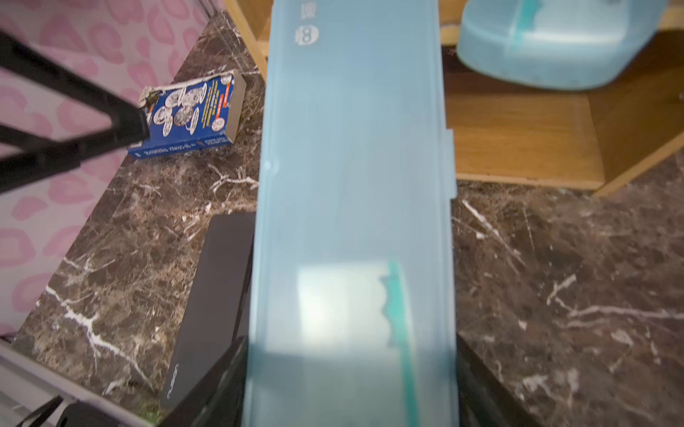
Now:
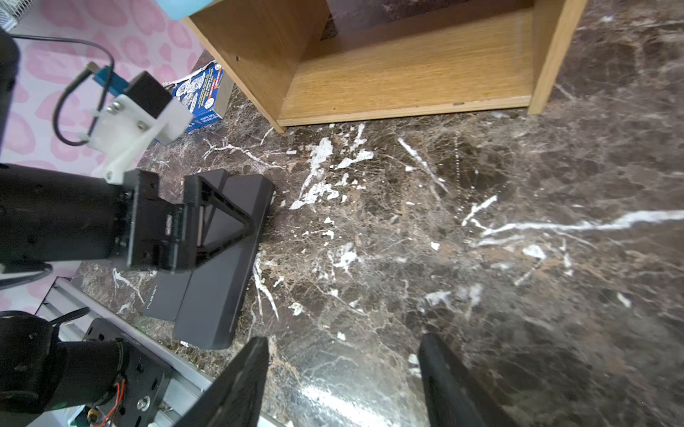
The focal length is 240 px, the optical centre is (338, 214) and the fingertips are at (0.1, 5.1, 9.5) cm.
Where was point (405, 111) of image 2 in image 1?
[474, 177]
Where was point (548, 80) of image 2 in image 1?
[631, 176]
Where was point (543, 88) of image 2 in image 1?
[621, 180]
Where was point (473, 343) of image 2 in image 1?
out of view
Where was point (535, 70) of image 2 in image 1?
[605, 159]
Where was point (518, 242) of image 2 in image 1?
[605, 326]
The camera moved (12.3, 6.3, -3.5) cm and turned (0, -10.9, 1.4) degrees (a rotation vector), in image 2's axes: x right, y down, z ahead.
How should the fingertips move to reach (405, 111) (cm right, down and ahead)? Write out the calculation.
Same point in image 1: (474, 177)
Lens distortion: small
Without the rotation = (474, 177) rotated by (0, 10.9, -1.4) degrees = (541, 167)
Disparity in x = 541 - 405 = 136 px
Pixels from centre = 541 - 338 = 203 px
Depth = (focal length * move right - pixels from centre * move ahead) / disparity = (240 * 12.3 - 203 * (-3.5)) / 136 = (2952 - (-710.5)) / 136 = 3662.5 / 136 = 26.9 cm
Right of the camera ~ 7.5 cm
Down from the camera ~ -10.8 cm
From the fingertips = (right, down, depth) - fingertips = (7.5, -10.8, 26.9) - (0.1, 5.1, 9.5) = (7.4, -15.9, 17.4) cm
Between the fingers? no
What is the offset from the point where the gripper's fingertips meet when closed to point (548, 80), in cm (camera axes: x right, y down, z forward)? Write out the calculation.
Same point in image 1: (631, 176)
Lens distortion: small
Without the rotation = (631, 176) rotated by (0, 10.9, -1.4) degrees = (780, 153)
Disparity in x = 780 - 548 = 232 px
Pixels from centre = 780 - 338 = 442 px
Depth = (focal length * move right - pixels from centre * move ahead) / disparity = (240 * 12.3 - 442 * (-3.5)) / 232 = (2952 - (-1547)) / 232 = 4499 / 232 = 19.4 cm
Right of the camera ~ 17.0 cm
Down from the camera ~ -10.1 cm
From the fingertips = (right, down, depth) - fingertips = (17.0, -10.1, 19.4) - (0.1, 5.1, 9.5) = (16.9, -15.2, 9.9) cm
Between the fingers? no
